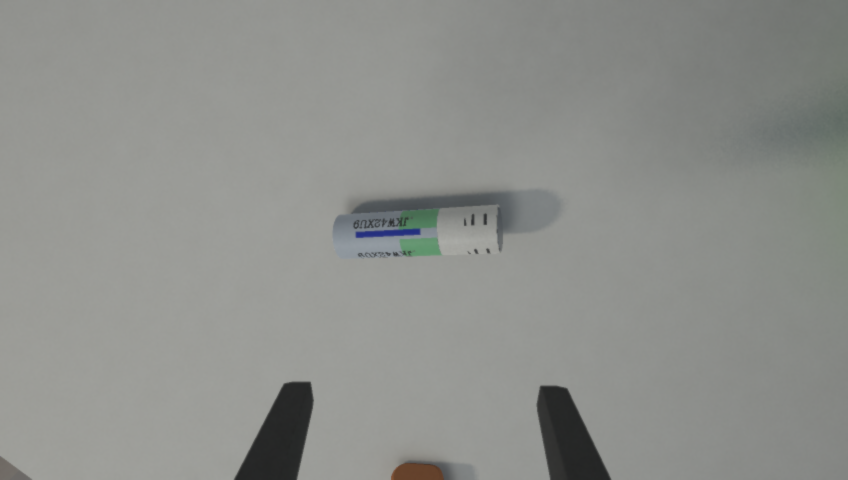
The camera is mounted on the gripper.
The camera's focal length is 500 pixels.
lateral delta fingertips to point (769, 123)
[inches] No need to be exact. Format: JSON Use signs: + is right.
=> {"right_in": 4}
Depth estimate for the battery, please. [inches] No need to be exact. Format: JSON
=> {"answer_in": 7}
How far am I from point (463, 383), measured at the fingertips? [inches] No need to be exact. Format: JSON
=> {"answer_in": 5}
What's the horizontal offset of point (756, 9) from the tool tip in this view? [inches] No need to be exact. Format: JSON Count right as positive.
=> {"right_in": 4}
